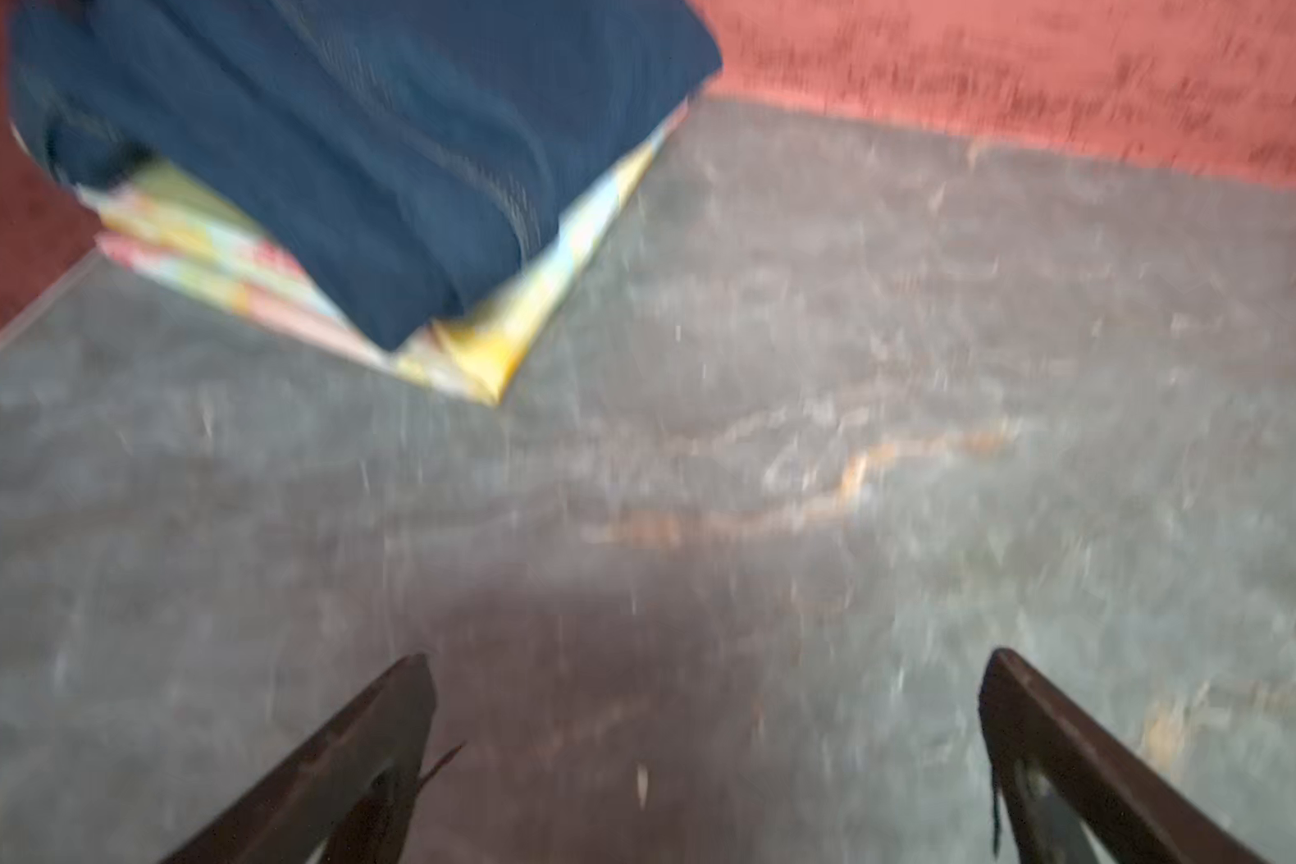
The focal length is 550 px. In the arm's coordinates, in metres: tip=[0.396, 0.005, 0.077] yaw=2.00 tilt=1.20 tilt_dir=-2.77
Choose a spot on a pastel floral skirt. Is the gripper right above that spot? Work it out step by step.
Pastel floral skirt: pixel (487, 345)
Going straight down, the gripper lands at: (669, 757)
Offset right in the picture ~ -0.073 m
Offset up in the picture ~ 0.114 m
Picture right, in the arm's axes = (cos(yaw), sin(yaw)) = (cos(2.00), sin(2.00)) = (-0.416, 0.909)
Picture up, in the arm's axes = (-sin(yaw), cos(yaw)) = (-0.909, -0.416)
Move = offset right * picture right + offset up * picture up = -0.073 * (-0.416, 0.909) + 0.114 * (-0.909, -0.416) = (-0.073, -0.114) m
New position = tip + move = (0.396, 0.005) + (-0.073, -0.114) = (0.323, -0.109) m
Length of the move = sqrt((-0.073)**2 + (-0.114)**2) = 0.135 m
Lined up (within 0.02 m)? 0.135 >= 0.02, so no
